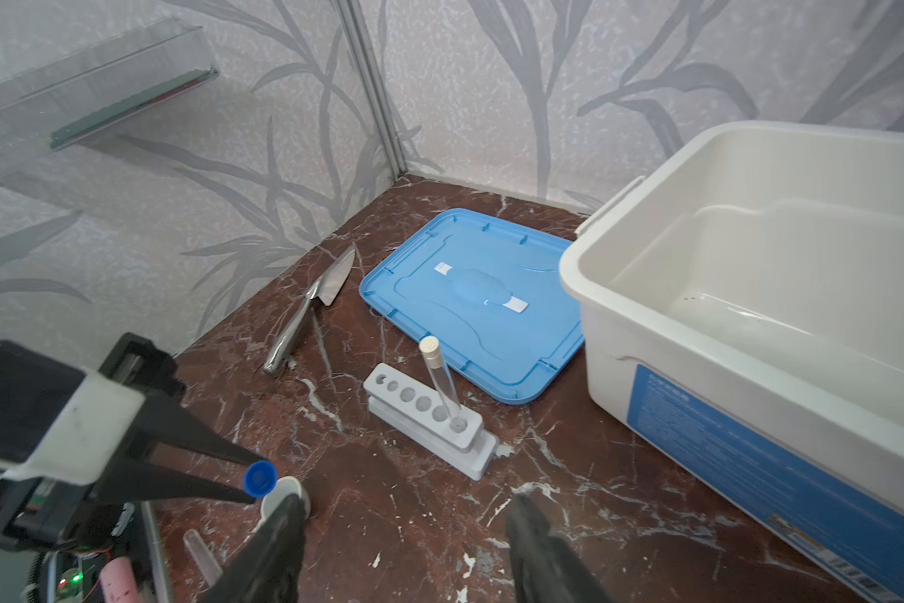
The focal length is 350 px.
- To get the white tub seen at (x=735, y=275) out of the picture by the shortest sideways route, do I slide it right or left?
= right
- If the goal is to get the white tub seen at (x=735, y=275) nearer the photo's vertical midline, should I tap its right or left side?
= right
